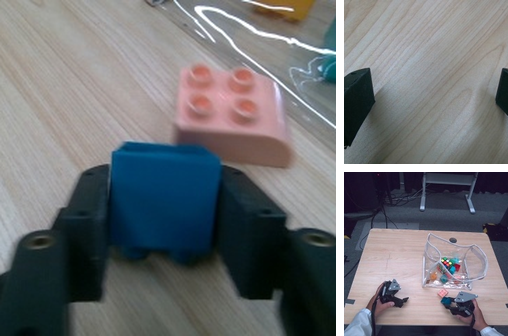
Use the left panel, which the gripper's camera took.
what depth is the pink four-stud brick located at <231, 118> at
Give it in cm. 10.8 cm or so.
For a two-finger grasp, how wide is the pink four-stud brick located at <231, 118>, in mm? About 39 mm across.
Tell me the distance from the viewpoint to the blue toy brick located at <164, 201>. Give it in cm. Somewhere near 8.2 cm.
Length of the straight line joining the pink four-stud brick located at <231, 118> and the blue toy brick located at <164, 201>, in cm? It comes to 4.6 cm.
